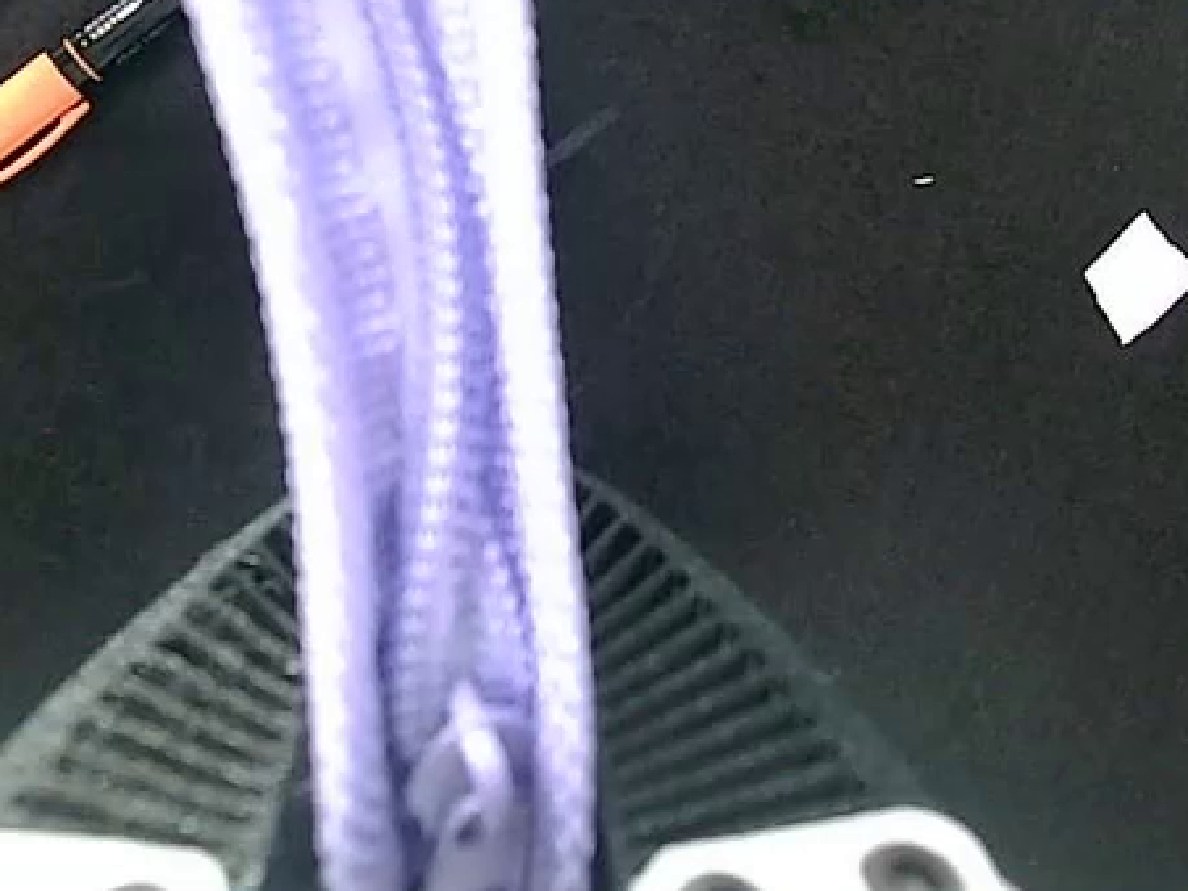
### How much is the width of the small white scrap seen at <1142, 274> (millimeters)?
24 mm

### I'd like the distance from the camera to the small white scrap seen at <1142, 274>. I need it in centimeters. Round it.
28 cm

